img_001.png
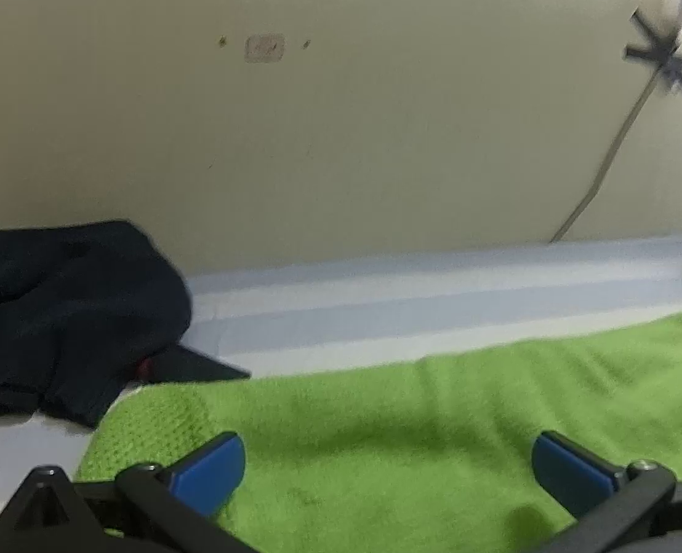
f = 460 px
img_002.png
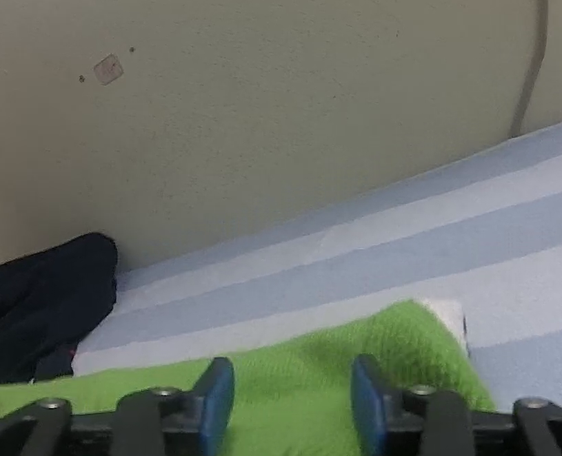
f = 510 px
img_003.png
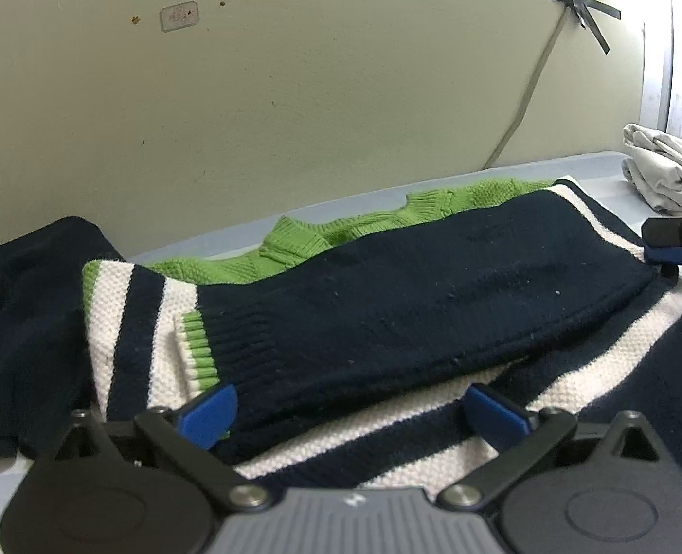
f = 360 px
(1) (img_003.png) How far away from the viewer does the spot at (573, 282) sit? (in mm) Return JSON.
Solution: {"estimate_mm": 173}
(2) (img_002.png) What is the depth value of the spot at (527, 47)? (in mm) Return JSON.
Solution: {"estimate_mm": 283}
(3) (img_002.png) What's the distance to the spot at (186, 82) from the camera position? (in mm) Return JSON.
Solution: {"estimate_mm": 356}
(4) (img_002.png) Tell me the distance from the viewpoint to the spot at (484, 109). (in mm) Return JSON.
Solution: {"estimate_mm": 311}
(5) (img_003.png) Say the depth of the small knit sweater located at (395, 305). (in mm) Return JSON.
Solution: {"estimate_mm": 166}
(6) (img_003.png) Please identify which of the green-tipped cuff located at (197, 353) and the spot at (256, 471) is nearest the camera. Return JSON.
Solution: {"estimate": "spot at (256, 471)"}
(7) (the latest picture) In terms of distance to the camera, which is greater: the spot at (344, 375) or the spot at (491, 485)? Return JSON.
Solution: {"estimate": "spot at (344, 375)"}
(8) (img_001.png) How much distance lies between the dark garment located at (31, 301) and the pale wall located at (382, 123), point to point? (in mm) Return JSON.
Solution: {"estimate_mm": 338}
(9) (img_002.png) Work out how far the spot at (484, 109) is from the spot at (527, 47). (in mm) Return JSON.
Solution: {"estimate_mm": 52}
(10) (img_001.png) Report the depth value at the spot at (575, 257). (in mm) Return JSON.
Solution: {"estimate_mm": 444}
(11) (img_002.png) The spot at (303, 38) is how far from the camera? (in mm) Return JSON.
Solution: {"estimate_mm": 321}
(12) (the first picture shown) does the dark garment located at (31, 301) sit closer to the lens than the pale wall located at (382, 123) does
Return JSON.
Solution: {"estimate": true}
